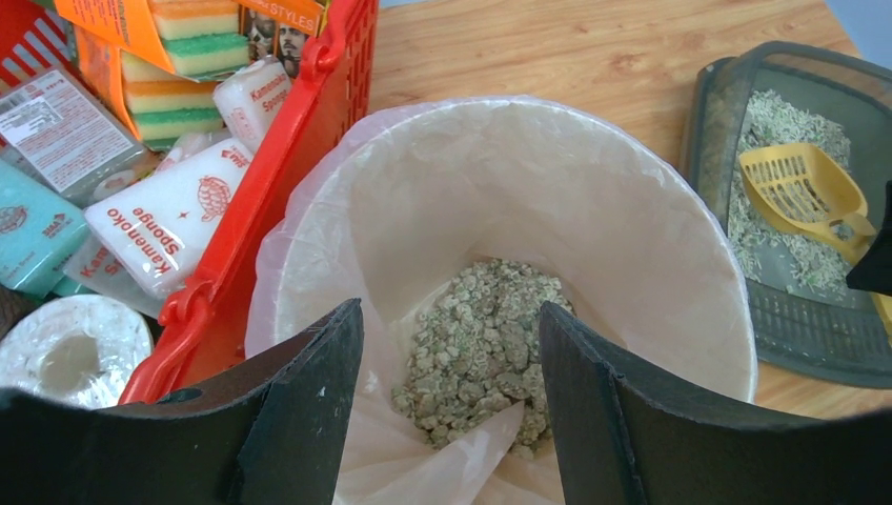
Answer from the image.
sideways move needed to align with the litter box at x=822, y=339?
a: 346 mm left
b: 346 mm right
b: 346 mm right
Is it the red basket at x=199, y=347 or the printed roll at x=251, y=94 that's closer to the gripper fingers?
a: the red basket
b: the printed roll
a: the red basket
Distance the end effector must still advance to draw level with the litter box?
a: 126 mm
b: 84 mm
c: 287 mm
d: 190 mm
a: 126 mm
